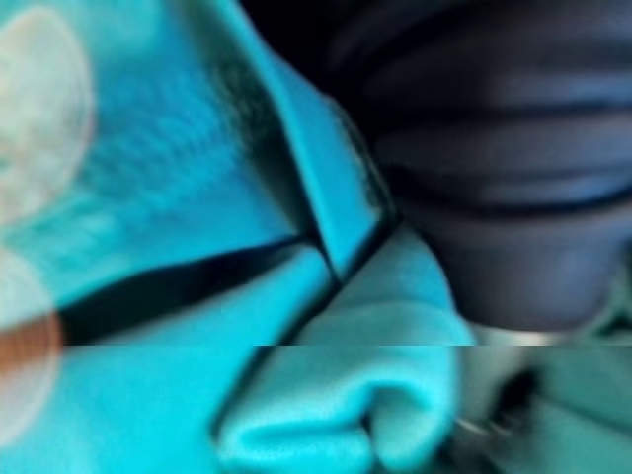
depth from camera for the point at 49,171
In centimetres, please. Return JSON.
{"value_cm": 6.6}
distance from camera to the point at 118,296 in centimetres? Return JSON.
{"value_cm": 6.0}
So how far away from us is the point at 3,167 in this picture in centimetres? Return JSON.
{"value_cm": 6.3}
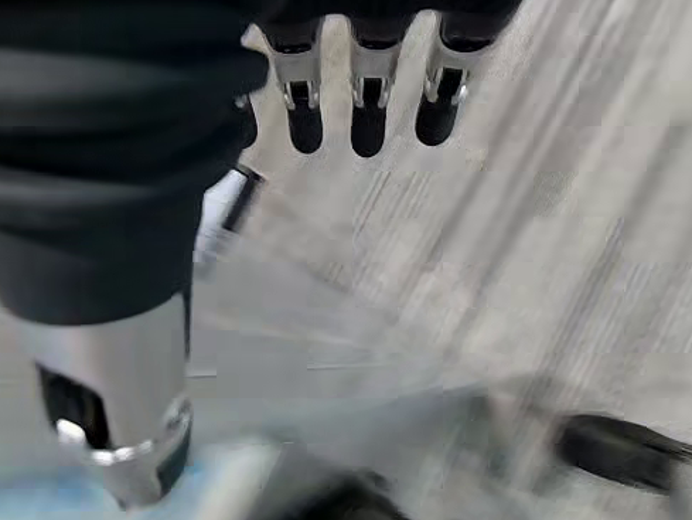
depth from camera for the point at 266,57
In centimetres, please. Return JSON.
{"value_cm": 6.5}
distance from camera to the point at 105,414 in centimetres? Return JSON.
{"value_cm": 7.0}
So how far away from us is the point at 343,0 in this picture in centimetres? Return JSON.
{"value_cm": 7.9}
